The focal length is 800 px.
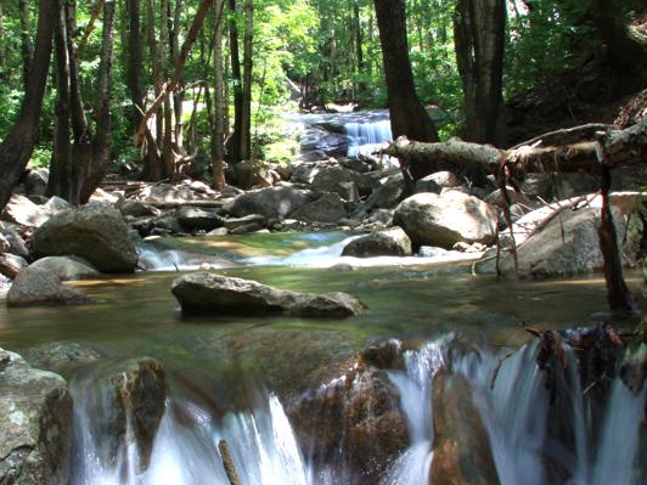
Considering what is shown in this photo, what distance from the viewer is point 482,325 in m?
5.52

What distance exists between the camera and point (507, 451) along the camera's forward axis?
14.9ft

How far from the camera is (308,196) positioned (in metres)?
17.1

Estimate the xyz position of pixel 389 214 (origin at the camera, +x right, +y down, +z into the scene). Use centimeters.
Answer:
(122, -53, 1539)

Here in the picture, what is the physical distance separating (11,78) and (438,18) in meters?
21.6

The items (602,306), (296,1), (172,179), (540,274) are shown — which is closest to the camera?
(602,306)

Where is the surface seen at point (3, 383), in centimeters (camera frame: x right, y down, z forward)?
(-153, 68, 367)

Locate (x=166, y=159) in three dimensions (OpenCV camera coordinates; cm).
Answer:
(-437, -229, 2171)

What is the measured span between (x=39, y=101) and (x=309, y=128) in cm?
2240

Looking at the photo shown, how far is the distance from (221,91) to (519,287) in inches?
599

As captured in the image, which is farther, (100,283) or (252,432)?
(100,283)

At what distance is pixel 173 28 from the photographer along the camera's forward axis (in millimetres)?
24923

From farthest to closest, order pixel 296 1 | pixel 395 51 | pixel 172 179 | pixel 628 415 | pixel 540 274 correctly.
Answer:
1. pixel 296 1
2. pixel 172 179
3. pixel 395 51
4. pixel 540 274
5. pixel 628 415

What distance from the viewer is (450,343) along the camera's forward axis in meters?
5.17

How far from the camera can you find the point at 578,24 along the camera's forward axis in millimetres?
16809

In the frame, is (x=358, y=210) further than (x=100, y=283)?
Yes

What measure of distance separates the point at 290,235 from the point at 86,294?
616 cm

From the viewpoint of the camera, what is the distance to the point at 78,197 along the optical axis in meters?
14.2

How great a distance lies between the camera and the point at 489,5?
13.9 metres

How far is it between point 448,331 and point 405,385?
2.47ft

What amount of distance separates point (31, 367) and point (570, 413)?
294 cm

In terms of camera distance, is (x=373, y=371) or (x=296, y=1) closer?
(x=373, y=371)

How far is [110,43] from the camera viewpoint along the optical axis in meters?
14.0
